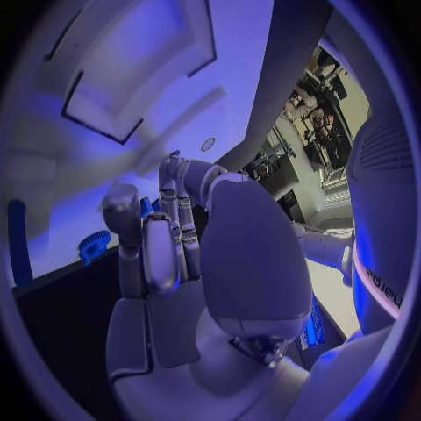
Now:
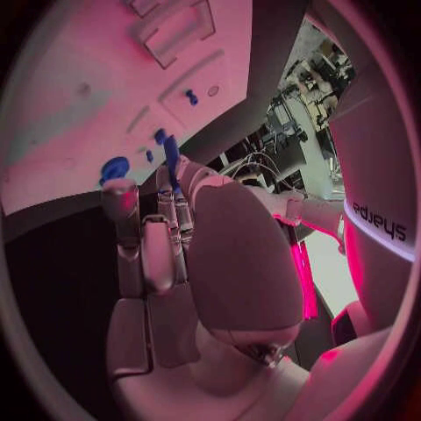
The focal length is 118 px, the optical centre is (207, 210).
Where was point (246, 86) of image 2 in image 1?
[247, 128]
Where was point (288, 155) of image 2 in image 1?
[281, 176]
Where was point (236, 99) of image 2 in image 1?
[233, 143]
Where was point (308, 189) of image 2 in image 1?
[302, 205]
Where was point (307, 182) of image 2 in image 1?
[300, 199]
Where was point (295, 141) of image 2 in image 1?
[286, 161]
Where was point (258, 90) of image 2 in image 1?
[257, 129]
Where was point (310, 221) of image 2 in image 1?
[312, 255]
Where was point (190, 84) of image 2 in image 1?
[179, 142]
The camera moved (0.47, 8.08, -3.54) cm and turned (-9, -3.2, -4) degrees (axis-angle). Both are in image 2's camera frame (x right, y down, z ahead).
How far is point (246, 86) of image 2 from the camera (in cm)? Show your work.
In image 1: (247, 128)
Lens distortion: too large to triangulate
Depth by eye ≈ 20.6 cm
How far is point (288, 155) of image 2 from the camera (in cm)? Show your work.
In image 1: (281, 176)
Lens distortion: too large to triangulate
Depth by eye ≈ 111.0 cm
